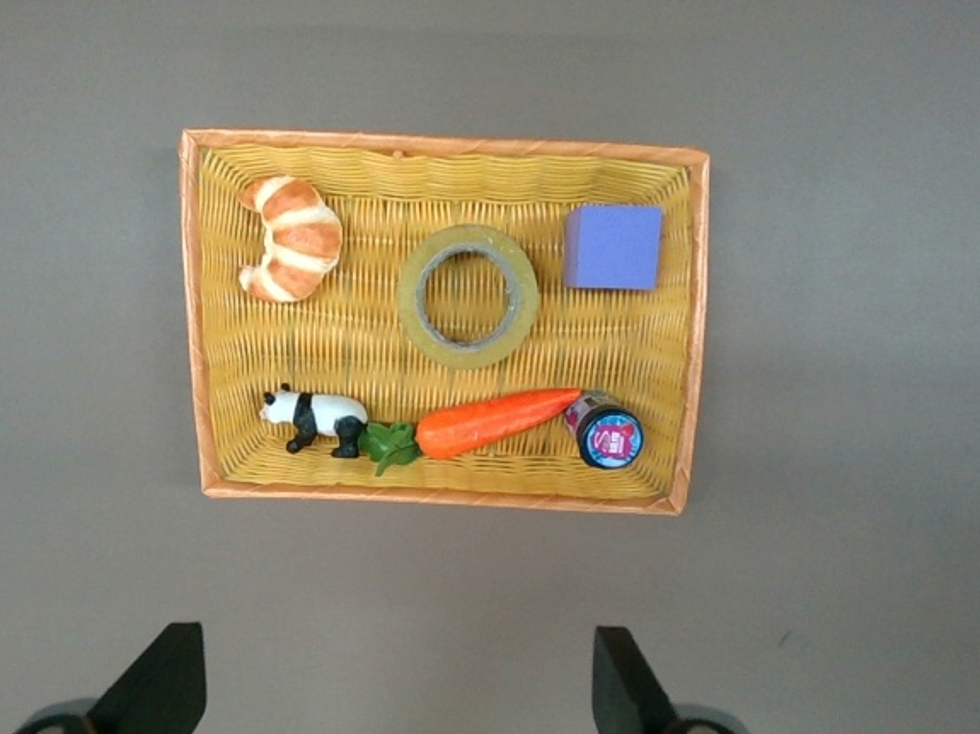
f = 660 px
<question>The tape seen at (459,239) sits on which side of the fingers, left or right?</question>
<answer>Right</answer>
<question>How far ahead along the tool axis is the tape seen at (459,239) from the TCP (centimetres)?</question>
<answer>36.1 cm</answer>
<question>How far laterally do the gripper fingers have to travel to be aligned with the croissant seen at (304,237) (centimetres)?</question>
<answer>9.5 cm to the left</answer>
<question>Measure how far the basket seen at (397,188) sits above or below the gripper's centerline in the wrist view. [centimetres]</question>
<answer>21.4 cm up</answer>
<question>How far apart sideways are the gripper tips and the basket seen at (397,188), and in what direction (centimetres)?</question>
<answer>2.5 cm to the left</answer>
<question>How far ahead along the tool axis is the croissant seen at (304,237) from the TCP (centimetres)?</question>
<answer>36.0 cm</answer>
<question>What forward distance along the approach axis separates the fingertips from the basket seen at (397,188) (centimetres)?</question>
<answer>39.2 cm</answer>
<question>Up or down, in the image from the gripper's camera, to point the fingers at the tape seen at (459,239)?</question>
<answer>Up</answer>
